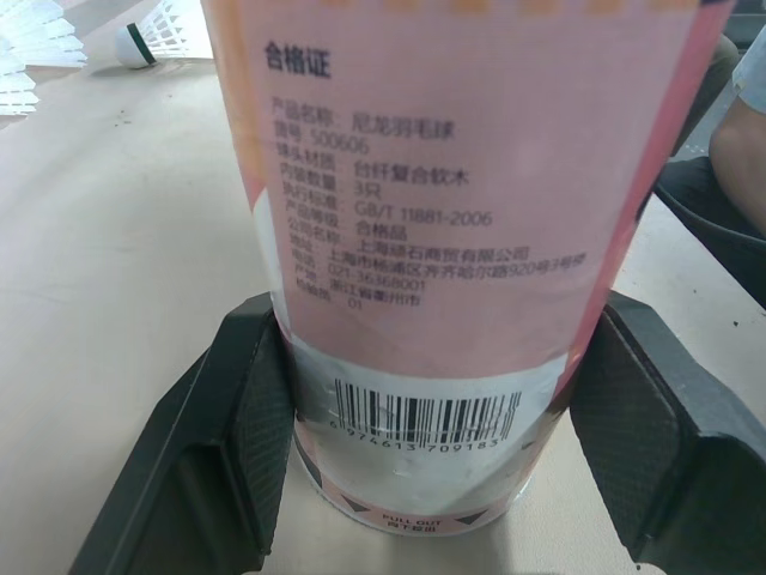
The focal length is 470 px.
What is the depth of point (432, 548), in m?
0.088
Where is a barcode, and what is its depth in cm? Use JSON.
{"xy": [397, 418], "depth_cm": 6.6}
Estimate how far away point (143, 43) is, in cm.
28.6
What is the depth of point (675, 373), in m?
0.061
